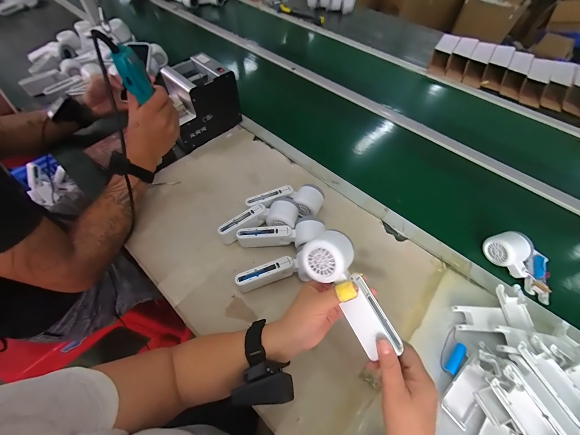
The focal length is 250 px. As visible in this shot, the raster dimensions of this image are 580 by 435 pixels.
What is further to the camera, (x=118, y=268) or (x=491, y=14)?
(x=491, y=14)

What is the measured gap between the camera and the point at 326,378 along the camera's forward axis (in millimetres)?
372

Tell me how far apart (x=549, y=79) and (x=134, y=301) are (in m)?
1.365

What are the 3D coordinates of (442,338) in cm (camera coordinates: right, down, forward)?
(24.9, 19.7, 40.2)

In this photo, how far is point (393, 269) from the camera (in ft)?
1.567

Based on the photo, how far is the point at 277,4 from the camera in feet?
3.883

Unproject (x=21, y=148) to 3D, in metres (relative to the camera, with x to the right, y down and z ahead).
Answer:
(-0.620, -0.159, 0.569)

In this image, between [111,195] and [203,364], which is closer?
[203,364]

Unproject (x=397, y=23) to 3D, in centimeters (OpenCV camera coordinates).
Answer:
(70.1, -125.8, 160.2)

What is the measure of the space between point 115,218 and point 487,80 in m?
1.158

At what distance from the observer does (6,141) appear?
0.541 meters

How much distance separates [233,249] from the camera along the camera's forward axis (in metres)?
0.487

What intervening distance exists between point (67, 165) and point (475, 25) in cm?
252.2

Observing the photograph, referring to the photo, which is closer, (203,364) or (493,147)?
(203,364)

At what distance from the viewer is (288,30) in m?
1.517

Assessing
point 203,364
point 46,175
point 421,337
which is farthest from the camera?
point 46,175

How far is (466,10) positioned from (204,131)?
2.218m

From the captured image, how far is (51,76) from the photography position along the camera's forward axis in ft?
2.145

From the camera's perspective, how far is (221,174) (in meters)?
0.583

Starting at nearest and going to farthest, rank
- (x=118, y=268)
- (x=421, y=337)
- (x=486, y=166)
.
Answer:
(x=421, y=337), (x=118, y=268), (x=486, y=166)

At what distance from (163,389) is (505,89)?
1.190 meters

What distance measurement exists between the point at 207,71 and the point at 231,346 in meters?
0.573

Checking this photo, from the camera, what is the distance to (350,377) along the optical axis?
0.374 metres
